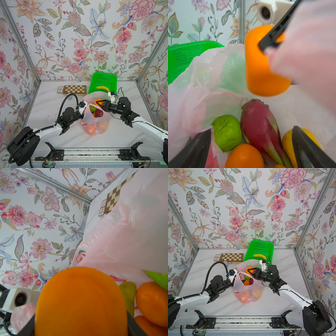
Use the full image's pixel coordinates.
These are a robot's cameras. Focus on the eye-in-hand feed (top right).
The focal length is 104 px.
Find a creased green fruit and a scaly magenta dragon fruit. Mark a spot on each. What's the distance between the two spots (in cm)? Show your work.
Creased green fruit: pixel (227, 132), depth: about 20.7 cm
Scaly magenta dragon fruit: pixel (259, 124), depth: about 21.4 cm
Difference in the image plane: about 6.5 cm
Depth difference = 21.4 - 20.7 = 0.7 cm
Total distance = sqrt(difference in the image plane^2 + depth difference^2) = sqrt(6.5^2 + 0.7^2) = 6.5 cm
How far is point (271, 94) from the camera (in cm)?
11.2
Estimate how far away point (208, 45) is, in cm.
55.0
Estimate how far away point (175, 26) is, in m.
0.467
